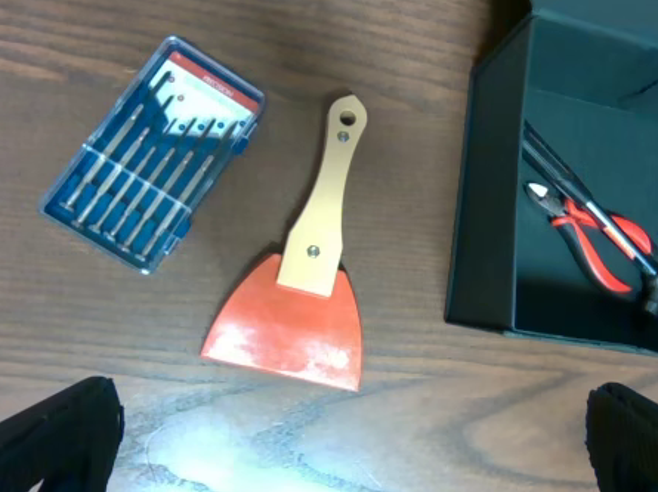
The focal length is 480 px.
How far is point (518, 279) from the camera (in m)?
0.331
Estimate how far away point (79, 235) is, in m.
0.273
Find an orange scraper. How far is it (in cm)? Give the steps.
Location: (287, 324)
Opposite edges: (279, 372), (340, 99)
Apparent span = √((340 - 279)² + (372 - 99)²) = 280 px
Physical span ≈ 17.4 cm
Depth = focal length · physical span / apparent span = 480 · 17.4 / 280 = 29.8 cm
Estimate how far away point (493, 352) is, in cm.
32.4
